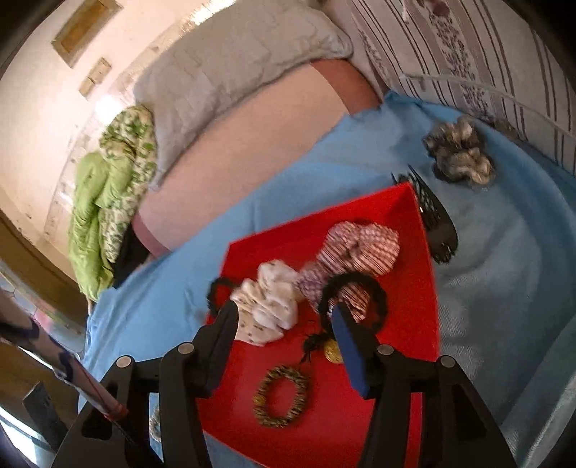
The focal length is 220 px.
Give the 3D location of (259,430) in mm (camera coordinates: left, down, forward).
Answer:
(23, 173, 155)

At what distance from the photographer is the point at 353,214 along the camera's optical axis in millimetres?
204

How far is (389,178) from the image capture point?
0.262 m

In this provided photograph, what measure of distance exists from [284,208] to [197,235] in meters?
0.282

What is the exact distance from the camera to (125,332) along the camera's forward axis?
0.461 m

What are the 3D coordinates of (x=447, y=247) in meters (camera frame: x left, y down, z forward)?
(-0.140, 0.000, 0.151)

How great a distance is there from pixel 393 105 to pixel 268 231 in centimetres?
42.5

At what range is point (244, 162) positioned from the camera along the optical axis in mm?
490

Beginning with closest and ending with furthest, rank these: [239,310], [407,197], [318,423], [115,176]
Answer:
[318,423], [407,197], [239,310], [115,176]

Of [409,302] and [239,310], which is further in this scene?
[239,310]

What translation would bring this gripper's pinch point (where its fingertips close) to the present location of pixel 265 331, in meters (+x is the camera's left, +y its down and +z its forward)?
(0.019, 0.043, 0.070)

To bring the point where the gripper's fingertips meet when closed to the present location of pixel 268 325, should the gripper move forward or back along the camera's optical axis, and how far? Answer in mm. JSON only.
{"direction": "forward", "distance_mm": 66}

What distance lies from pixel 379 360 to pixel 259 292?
0.164 meters

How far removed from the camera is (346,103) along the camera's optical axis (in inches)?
16.55

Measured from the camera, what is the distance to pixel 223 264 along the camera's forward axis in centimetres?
28.0

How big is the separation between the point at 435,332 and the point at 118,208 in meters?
0.759

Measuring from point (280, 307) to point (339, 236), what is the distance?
0.083 metres

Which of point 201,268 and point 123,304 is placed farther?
point 123,304

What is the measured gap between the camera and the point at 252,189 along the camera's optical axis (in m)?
0.524

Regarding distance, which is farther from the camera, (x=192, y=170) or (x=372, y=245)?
(x=192, y=170)

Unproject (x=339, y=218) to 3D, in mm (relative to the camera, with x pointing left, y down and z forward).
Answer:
(-55, -29, 213)

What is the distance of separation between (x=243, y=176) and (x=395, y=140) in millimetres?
349

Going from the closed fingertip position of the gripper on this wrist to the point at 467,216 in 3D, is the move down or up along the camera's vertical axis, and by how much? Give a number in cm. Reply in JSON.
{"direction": "up", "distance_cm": 6.9}

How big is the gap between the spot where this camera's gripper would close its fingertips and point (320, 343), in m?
0.068

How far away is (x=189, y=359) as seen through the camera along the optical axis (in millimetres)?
69

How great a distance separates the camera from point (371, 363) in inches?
2.79

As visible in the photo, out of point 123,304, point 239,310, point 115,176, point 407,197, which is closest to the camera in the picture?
point 407,197
